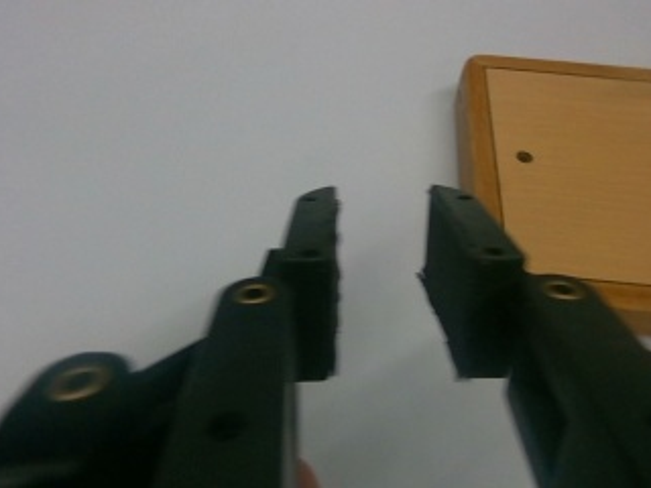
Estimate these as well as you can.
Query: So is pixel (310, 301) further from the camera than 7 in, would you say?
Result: No.
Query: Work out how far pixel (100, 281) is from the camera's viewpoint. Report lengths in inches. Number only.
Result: 6.4
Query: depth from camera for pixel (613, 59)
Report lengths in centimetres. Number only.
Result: 23.4
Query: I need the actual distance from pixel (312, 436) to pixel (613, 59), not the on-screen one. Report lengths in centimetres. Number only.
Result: 25.1
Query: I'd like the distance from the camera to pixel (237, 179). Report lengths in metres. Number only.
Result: 0.189
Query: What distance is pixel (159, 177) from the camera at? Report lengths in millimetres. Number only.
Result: 191
